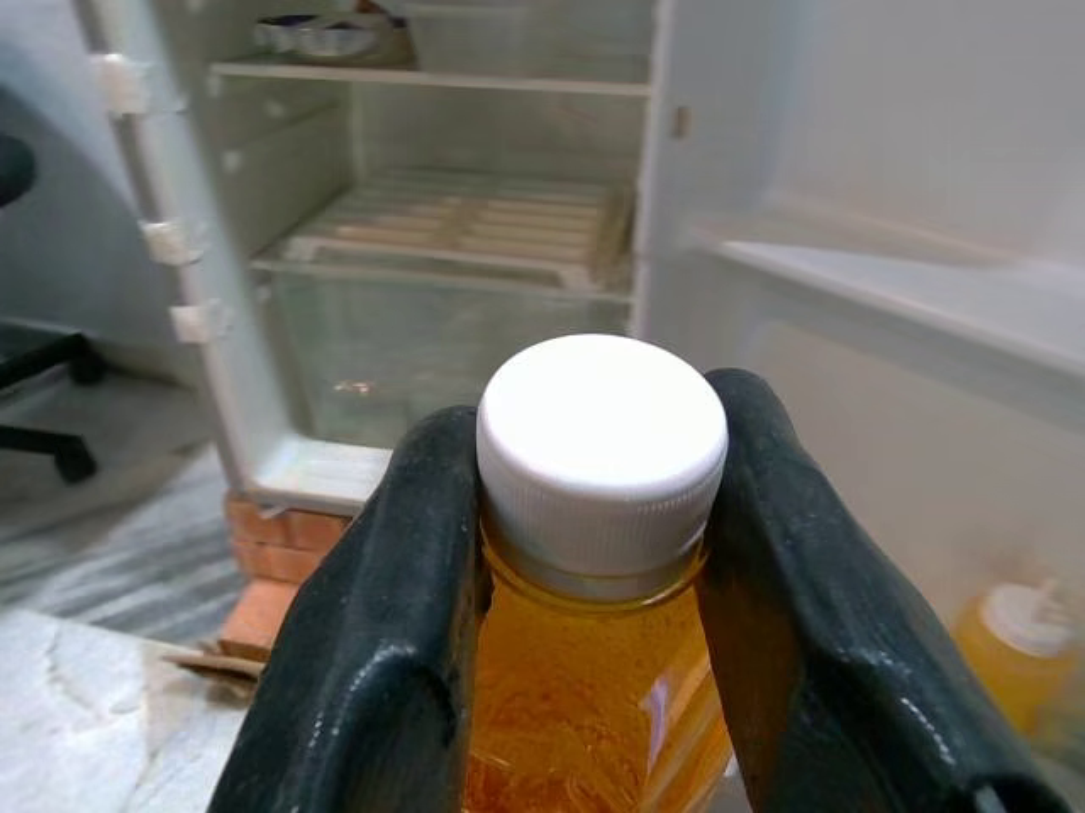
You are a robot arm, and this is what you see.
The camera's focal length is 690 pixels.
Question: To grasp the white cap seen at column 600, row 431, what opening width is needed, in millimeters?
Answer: 25 mm

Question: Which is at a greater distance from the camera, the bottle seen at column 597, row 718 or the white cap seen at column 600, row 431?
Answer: The bottle

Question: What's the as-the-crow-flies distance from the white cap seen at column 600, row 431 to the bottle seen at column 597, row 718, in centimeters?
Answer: 4.6 cm

